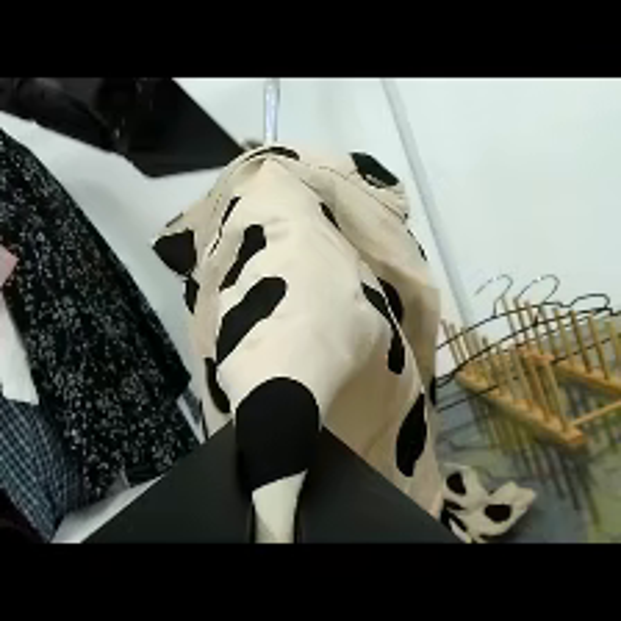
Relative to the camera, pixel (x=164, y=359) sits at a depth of 147 cm.
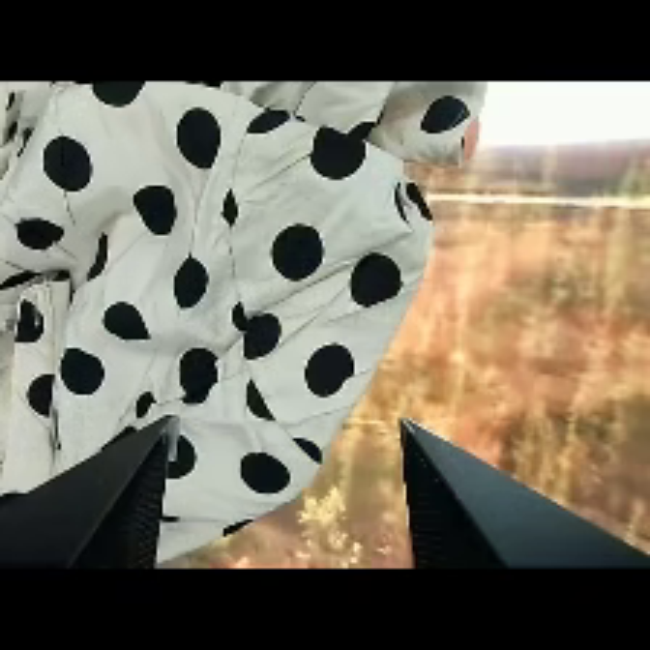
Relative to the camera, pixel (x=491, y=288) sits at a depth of 38 cm.
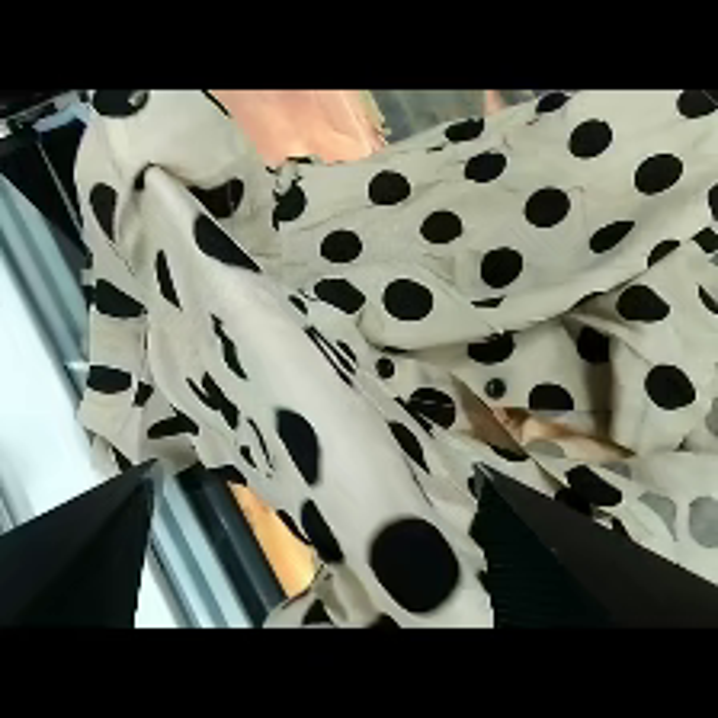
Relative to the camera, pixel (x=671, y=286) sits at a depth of 47 cm.
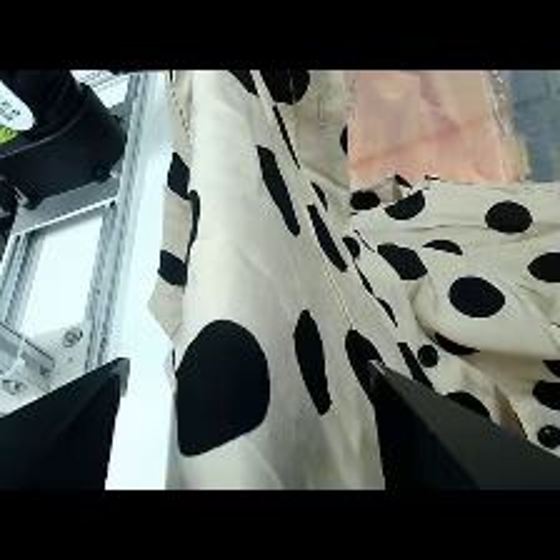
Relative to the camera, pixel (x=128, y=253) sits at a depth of 62 cm.
